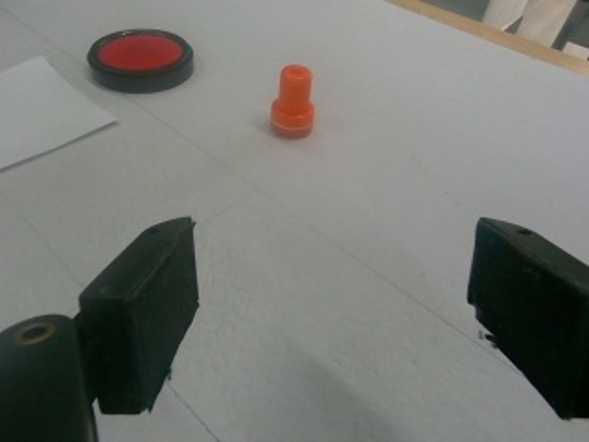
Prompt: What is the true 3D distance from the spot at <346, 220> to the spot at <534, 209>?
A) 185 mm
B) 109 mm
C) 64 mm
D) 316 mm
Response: B

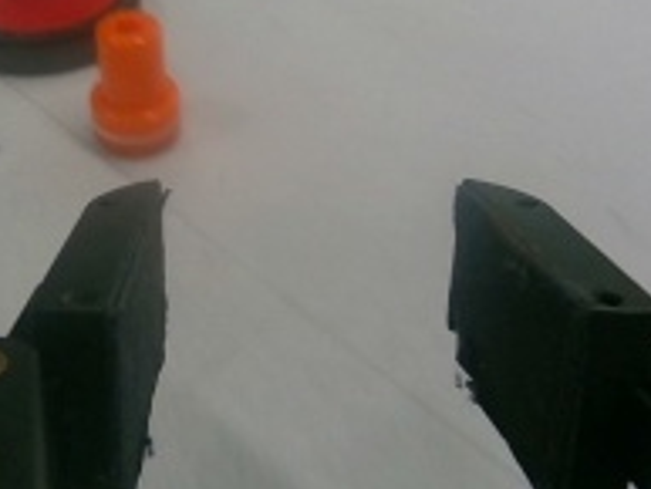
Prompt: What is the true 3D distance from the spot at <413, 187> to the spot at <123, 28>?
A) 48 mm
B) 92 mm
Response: B

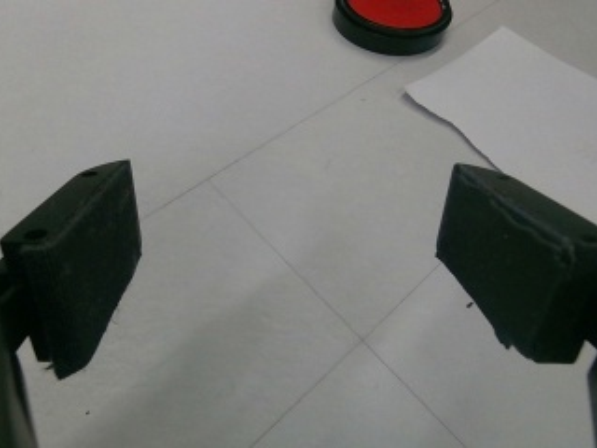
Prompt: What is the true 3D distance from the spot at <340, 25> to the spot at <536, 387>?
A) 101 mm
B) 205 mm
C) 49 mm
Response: B

